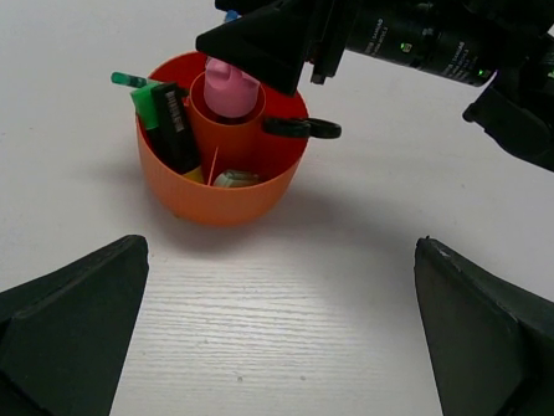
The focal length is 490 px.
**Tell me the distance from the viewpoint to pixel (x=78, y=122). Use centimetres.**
49.9

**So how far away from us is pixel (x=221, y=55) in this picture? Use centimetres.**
34.6

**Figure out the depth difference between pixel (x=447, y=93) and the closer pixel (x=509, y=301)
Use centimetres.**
52.6

